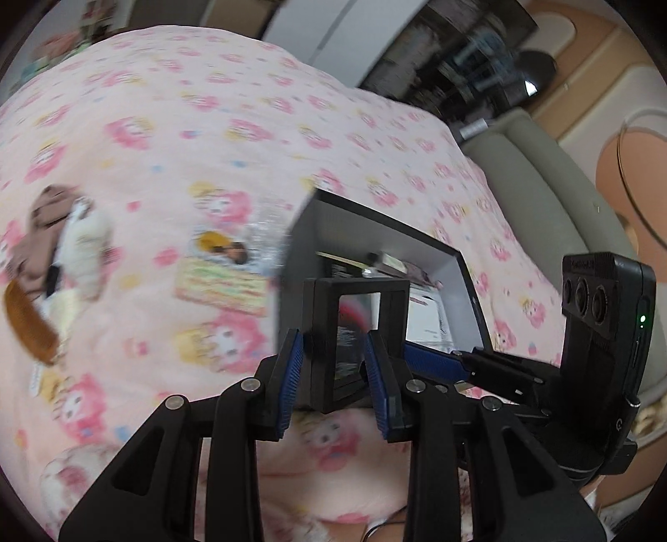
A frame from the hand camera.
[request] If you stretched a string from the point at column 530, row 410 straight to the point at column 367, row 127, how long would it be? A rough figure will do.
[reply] 868mm or so.
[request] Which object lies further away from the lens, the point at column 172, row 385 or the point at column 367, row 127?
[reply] The point at column 367, row 127 sits farther back.
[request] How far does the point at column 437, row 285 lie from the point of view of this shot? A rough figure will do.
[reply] I'd estimate 460mm.
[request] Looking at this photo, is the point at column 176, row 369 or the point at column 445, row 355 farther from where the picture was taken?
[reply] The point at column 176, row 369 is more distant.
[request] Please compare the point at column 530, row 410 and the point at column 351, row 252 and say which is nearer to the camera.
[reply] The point at column 530, row 410, I think.
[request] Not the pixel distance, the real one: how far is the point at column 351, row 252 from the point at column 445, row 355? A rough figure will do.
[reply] Straight line: 269mm.
